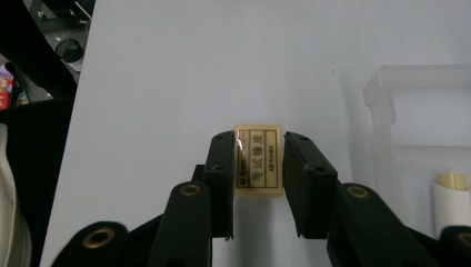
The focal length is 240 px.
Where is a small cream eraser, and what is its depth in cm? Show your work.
Location: (257, 147)
Edge pixels: (258, 125), (258, 196)
Span in the image = 196 - 125 = 71 px
Physical span ~ 2.9 cm
Depth = focal length * physical span / span in the image = 240 * 2.9 / 71 = 9.8 cm
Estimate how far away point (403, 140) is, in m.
0.127
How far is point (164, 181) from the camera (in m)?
0.130
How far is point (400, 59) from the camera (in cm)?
14.4
